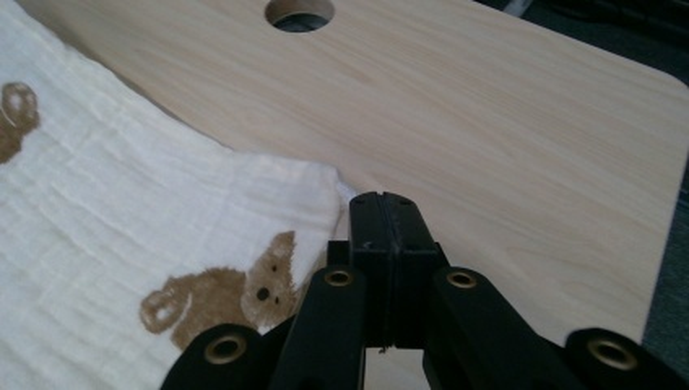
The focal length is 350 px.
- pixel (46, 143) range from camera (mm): 194
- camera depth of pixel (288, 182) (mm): 182
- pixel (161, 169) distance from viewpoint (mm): 186
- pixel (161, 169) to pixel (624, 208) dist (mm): 237
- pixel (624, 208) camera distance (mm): 175
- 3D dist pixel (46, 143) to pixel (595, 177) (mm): 297
